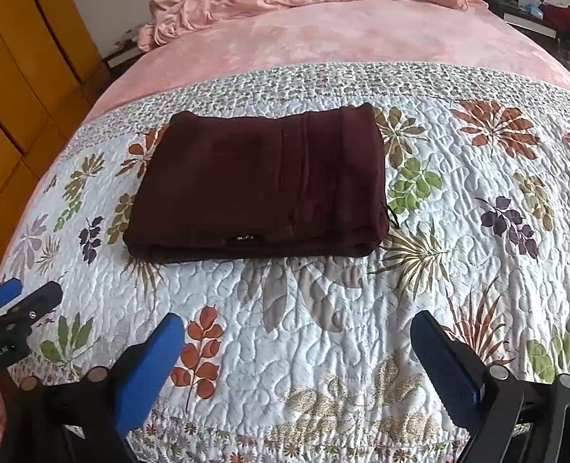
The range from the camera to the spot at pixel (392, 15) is 69.5 centimeters.
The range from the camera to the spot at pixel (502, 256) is 23.6 centimeters.
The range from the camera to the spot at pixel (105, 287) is 32.7 centimeters.
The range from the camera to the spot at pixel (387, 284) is 25.7 centimeters.
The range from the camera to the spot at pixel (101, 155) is 51.5 centimeters.
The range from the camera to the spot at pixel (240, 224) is 25.8 centimeters.
